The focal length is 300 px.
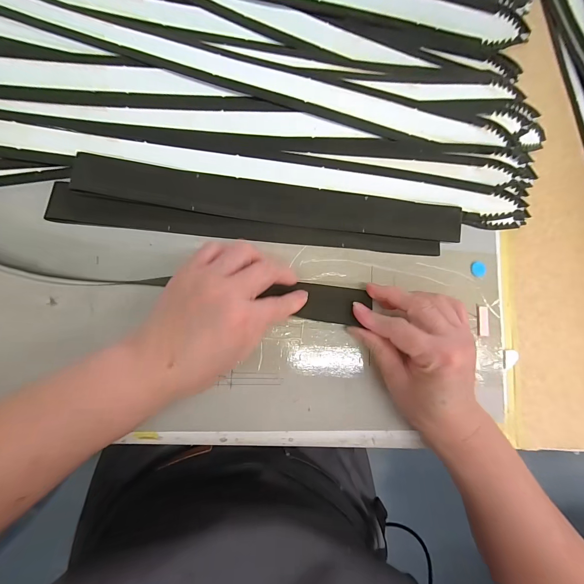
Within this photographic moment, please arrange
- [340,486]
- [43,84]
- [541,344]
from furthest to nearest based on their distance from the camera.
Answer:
1. [340,486]
2. [541,344]
3. [43,84]

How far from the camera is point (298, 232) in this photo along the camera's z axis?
287mm

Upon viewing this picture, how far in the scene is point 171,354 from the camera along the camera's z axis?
191 millimetres

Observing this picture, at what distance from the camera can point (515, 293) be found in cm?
31.1

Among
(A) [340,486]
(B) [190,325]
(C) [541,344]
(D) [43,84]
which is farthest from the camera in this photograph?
(A) [340,486]

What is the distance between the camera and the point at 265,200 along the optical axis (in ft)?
0.926

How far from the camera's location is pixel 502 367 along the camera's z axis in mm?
296

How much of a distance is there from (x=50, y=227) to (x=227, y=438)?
236mm

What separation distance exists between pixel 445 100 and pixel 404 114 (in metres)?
0.041

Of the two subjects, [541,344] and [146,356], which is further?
[541,344]

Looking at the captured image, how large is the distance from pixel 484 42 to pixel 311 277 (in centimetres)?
30.0

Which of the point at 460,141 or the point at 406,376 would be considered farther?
the point at 460,141

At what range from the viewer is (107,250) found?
0.260 metres

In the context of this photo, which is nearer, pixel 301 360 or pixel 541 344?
pixel 301 360

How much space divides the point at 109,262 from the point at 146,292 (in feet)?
0.137

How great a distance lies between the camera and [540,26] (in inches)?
14.39

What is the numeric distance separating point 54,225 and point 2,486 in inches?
7.53

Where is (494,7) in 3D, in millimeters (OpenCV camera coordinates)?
(194, -273, 284)

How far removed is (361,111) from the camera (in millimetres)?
266

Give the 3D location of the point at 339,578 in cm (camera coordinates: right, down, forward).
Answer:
(3.4, 20.9, 21.5)

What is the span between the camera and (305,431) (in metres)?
0.264

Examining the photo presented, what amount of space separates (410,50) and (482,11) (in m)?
0.069

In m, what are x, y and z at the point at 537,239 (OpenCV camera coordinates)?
(0.268, -0.058, 0.322)
